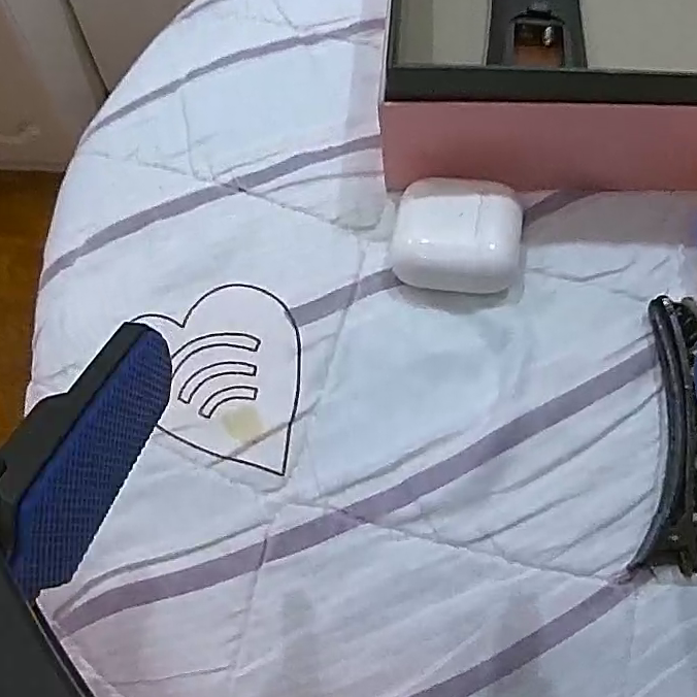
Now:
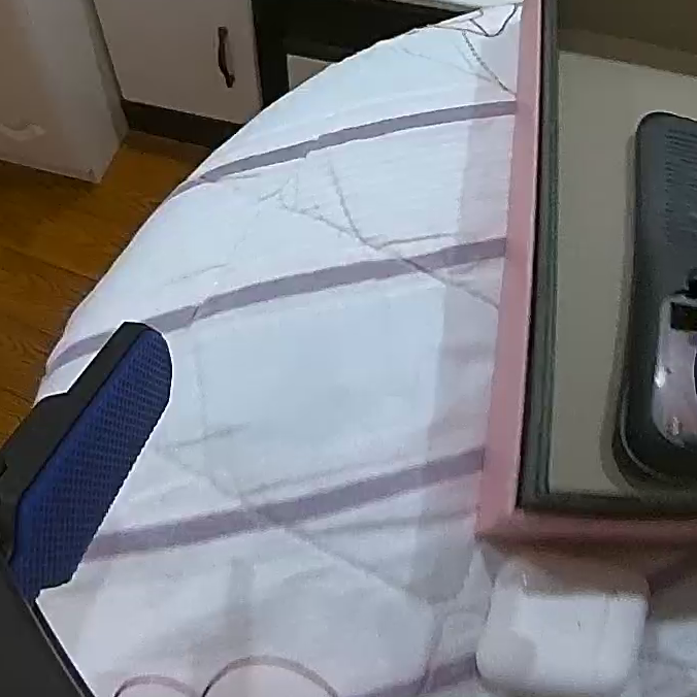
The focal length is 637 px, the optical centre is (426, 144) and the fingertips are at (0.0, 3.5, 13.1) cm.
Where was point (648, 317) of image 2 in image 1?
[499, 37]
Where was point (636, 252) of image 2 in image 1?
[493, 7]
